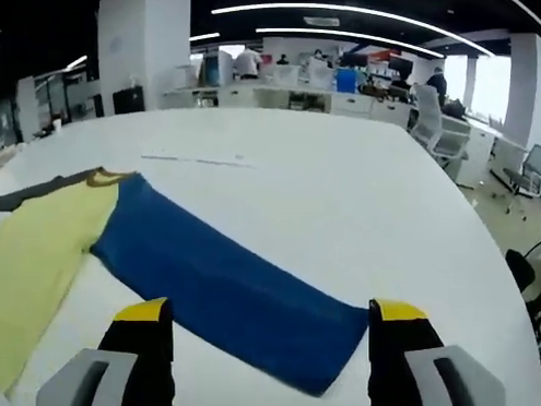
the blue sleeve seen at (220,287) z-depth = 7.8 in
the spot at pixel (245,26) camera distance = 196.2 in
the spot at pixel (303,312) camera range = 6.9 in
the spot at pixel (251,119) distance from lens = 30.4 in
the spot at pixel (388,133) compared to the spot at pixel (86,114), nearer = the spot at pixel (388,133)
camera depth of the spot at pixel (281,317) = 6.8 in
the spot at pixel (294,326) z-depth = 6.5 in
